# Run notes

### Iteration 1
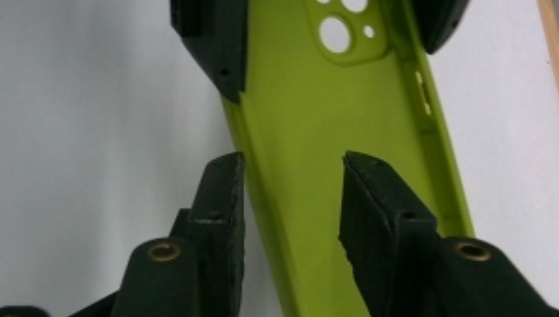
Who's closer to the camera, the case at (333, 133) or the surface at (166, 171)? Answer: the case at (333, 133)

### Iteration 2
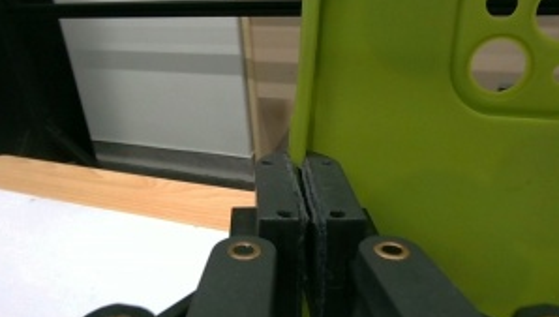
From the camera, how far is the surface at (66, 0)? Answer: 1.478 m

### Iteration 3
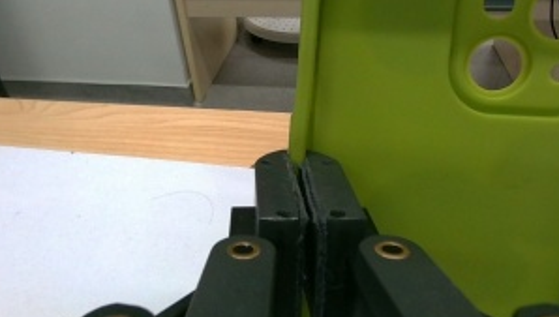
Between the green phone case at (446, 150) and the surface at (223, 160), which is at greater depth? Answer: the surface at (223, 160)

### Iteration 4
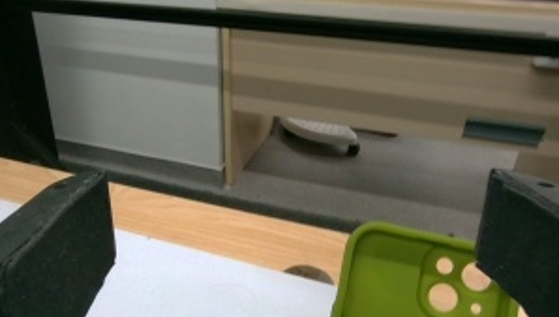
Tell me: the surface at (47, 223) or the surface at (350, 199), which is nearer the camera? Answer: the surface at (47, 223)
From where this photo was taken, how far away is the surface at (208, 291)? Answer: 0.318 m
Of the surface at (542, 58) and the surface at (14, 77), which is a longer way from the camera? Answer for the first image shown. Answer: the surface at (542, 58)
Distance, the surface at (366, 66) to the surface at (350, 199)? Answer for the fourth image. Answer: 0.538 m
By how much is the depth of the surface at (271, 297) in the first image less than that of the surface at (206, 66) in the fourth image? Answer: 1.205 m
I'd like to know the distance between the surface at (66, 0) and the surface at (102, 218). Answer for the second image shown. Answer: 1.388 m
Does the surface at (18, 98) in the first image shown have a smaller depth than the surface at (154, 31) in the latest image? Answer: yes
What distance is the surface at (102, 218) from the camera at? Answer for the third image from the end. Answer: 0.414 m
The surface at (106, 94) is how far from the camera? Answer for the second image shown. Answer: 1.657 m
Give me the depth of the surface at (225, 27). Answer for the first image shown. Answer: 0.096 m
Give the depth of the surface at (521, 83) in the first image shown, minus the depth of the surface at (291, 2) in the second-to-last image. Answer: -0.837 m
